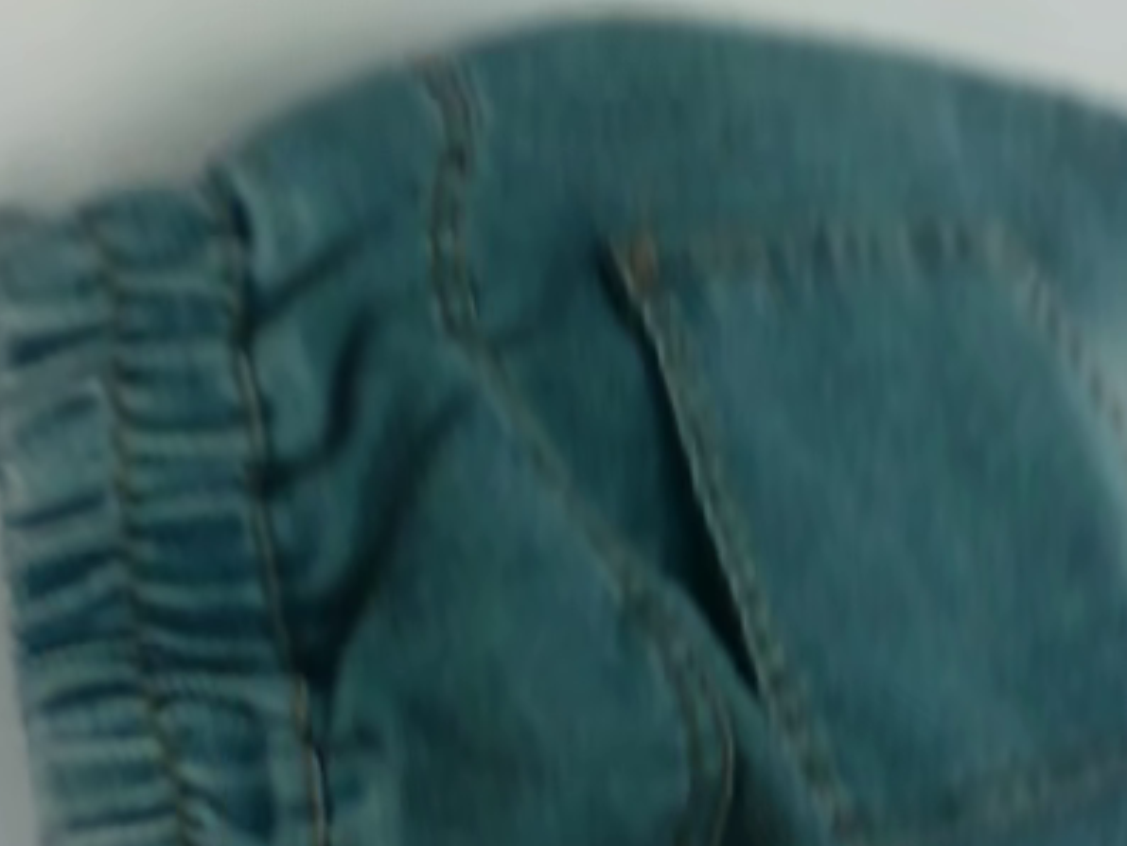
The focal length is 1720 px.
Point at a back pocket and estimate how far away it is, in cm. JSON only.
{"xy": [943, 506], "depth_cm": 34.0}
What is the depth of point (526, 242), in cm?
30.3
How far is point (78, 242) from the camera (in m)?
0.246
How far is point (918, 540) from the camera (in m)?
0.333
